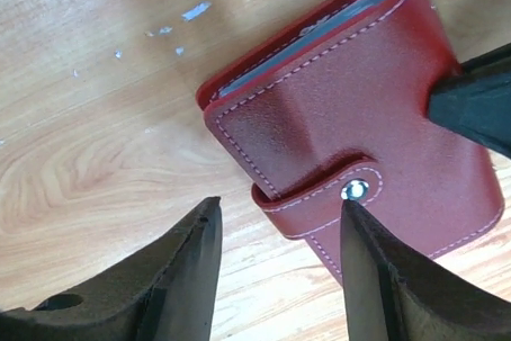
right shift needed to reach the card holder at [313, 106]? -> yes
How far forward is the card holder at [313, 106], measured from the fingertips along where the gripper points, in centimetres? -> The card holder at [313, 106]: 2.3 cm.
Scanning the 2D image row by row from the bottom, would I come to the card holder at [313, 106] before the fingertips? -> No.
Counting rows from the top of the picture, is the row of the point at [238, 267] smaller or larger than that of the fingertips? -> The row number is larger for the point at [238, 267].
